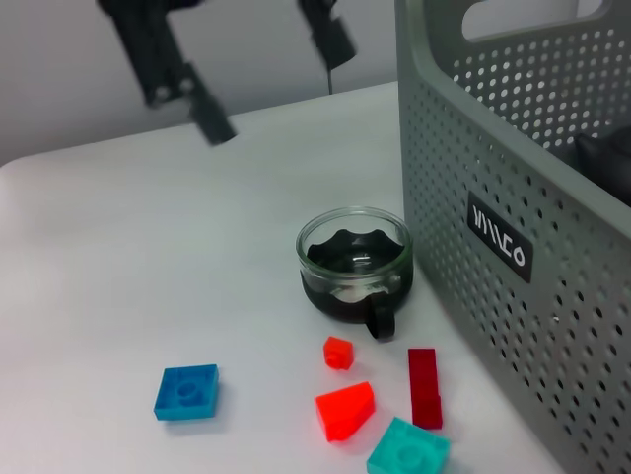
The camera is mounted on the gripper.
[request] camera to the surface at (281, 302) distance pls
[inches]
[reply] Estimated at 16.2 in.
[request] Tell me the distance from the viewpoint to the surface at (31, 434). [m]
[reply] Roughly 0.344 m from the viewpoint.
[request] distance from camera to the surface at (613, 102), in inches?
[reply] Roughly 18.4 in.
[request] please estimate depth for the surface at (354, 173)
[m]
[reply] The depth is 0.542 m.
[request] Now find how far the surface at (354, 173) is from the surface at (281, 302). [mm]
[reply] Looks like 176 mm.
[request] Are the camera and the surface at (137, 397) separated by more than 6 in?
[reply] Yes.
